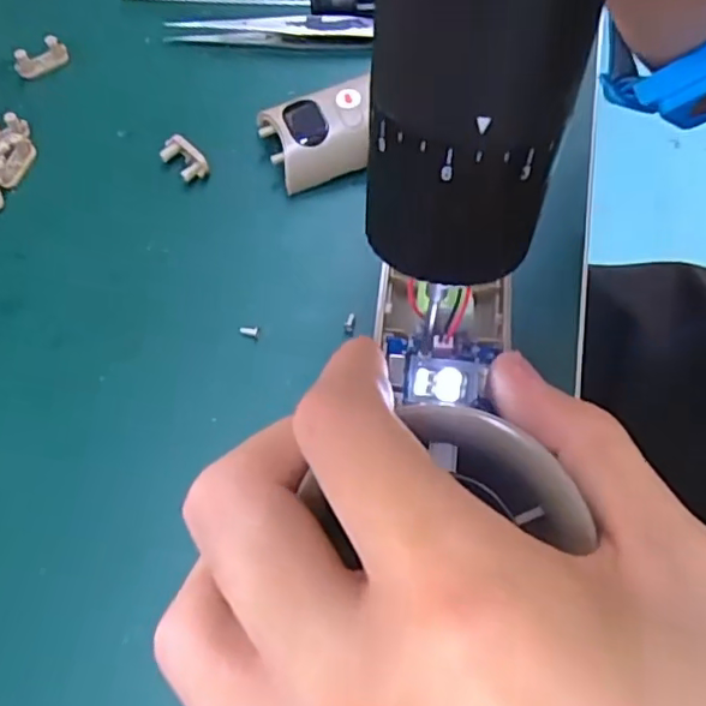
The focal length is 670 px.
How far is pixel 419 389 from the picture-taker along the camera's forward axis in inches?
6.02

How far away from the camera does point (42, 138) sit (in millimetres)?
237

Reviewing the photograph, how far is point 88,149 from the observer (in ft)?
0.784

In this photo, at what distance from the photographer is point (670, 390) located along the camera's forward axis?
334 millimetres

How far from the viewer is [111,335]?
0.205 meters

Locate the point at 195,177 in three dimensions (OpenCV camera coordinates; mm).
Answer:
(-54, -60, 228)

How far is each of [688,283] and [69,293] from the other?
312mm

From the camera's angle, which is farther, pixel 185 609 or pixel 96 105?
pixel 96 105

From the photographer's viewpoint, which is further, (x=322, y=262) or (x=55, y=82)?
(x=55, y=82)

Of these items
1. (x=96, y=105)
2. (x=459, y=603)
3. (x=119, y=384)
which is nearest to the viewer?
(x=459, y=603)

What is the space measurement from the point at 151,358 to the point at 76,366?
0.073 feet

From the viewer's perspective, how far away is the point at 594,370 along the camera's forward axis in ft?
1.125

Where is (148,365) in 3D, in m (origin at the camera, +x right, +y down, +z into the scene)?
(-0.061, 0.004, 0.200)

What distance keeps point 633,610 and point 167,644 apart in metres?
0.079

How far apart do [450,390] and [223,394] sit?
0.075 m

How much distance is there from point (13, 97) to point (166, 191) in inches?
2.95

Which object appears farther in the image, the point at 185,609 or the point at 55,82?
the point at 55,82

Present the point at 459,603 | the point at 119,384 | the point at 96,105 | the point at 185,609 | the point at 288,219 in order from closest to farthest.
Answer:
1. the point at 459,603
2. the point at 185,609
3. the point at 119,384
4. the point at 288,219
5. the point at 96,105

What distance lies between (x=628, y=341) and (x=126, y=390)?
252 millimetres

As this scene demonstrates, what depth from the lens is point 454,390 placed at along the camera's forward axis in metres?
0.153

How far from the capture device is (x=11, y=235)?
0.728 feet

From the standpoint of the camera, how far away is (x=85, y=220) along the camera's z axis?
0.741 ft

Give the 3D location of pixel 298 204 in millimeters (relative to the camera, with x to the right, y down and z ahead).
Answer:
(-19, -50, 226)
